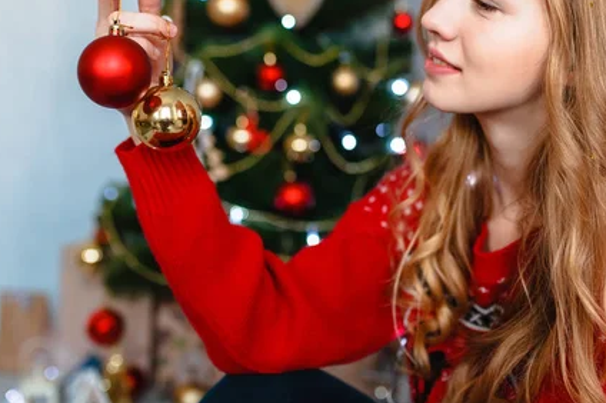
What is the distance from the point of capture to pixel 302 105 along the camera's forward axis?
6.36 feet

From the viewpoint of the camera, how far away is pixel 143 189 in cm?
105

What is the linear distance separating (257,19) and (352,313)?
3.27 feet

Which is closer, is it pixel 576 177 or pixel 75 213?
pixel 576 177

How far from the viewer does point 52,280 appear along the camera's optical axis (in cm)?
280

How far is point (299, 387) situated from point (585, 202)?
45 cm

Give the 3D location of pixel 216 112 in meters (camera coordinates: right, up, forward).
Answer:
(-0.21, 0.21, 2.03)

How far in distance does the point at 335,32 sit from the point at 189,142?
47.4 inches

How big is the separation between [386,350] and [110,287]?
729mm

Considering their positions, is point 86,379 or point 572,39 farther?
point 86,379

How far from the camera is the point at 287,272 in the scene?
4.04 feet

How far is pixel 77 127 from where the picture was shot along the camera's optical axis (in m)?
2.74

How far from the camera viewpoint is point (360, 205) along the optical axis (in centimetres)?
131

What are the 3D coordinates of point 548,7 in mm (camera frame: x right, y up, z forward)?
(289, 228, 995)

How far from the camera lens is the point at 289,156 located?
196 centimetres

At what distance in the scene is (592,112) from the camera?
1010mm

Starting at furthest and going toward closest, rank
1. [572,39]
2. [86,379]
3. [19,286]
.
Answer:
[19,286]
[86,379]
[572,39]

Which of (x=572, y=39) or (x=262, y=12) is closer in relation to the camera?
(x=572, y=39)

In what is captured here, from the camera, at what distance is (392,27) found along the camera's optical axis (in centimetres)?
209

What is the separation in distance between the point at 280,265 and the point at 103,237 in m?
1.03

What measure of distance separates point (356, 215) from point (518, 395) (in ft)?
1.25

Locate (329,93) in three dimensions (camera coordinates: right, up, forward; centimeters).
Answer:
(6, 26, 205)

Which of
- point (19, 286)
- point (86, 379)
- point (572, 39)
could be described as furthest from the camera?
point (19, 286)
